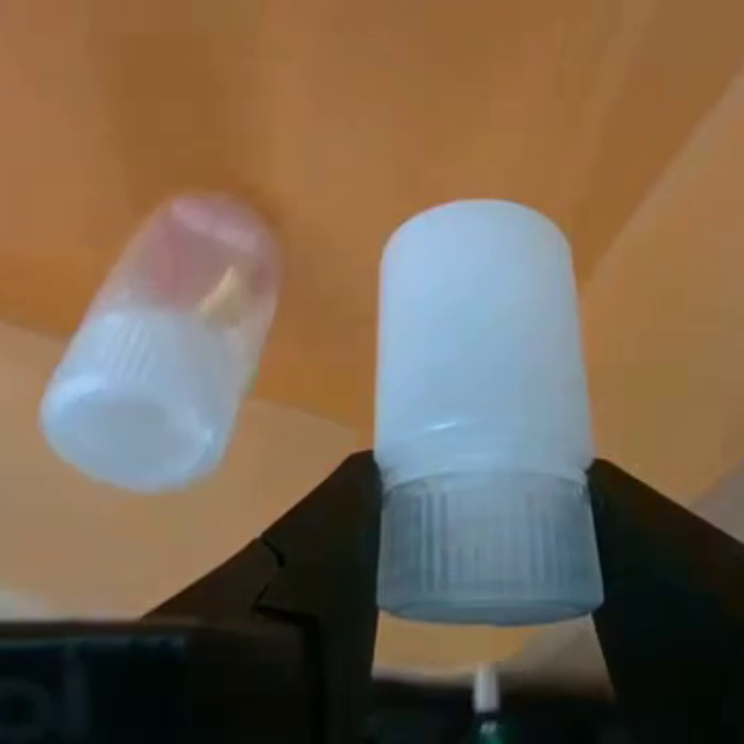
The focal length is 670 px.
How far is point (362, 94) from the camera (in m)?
0.150
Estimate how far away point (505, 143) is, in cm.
15.7
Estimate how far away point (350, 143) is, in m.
0.157
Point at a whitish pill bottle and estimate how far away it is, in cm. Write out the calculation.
Location: (480, 331)
Edges: (376, 416), (588, 410)
Size in the image = sqrt((588 - 376)**2 + (416 - 410)**2) = 212 px
Actual size ~ 3.2 cm
Distance from the camera = focal length * actual size / size in the image = 670 * 3.2 / 212 = 10.1 cm
